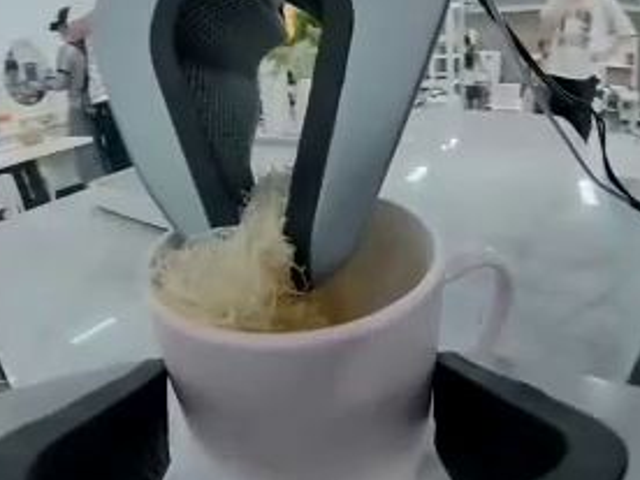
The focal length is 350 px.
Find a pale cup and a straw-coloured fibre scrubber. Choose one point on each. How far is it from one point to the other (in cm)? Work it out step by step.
Pale cup: pixel (304, 420), depth ≈ 6.5 cm
Straw-coloured fibre scrubber: pixel (230, 277), depth ≈ 7.9 cm
Gap in the image plane ≈ 3.3 cm
Depth gap = 7.9 − 6.5 = 1.4 cm
Straight-line distance = √(gap in the image plane² + depth gap²) = √(3.3² + 1.4²) = 3.6 cm
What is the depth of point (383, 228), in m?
0.075
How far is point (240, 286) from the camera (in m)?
0.078
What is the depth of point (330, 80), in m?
0.076
